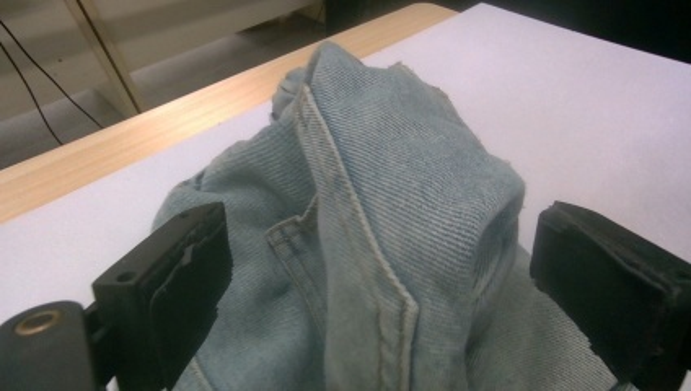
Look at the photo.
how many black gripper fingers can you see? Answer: two of them
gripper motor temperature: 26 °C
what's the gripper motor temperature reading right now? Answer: 26 °C
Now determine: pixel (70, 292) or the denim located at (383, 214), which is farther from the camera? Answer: Pixel (70, 292).
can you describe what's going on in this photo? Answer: a bunched-up piece of faded blue denim sits on a white surface with a light wood edge. black gripper fingers come in from the left and right sides. behind the table there's a dim background with a couple of thin dark cables at the upper left.
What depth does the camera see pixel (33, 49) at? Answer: 101.2 cm.
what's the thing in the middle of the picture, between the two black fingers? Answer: it's a crumpled piece of light blue denim, probably some kind of clothing.
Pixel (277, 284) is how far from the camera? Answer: 15.8 cm.
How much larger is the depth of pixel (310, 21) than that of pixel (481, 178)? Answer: 188.6 cm.
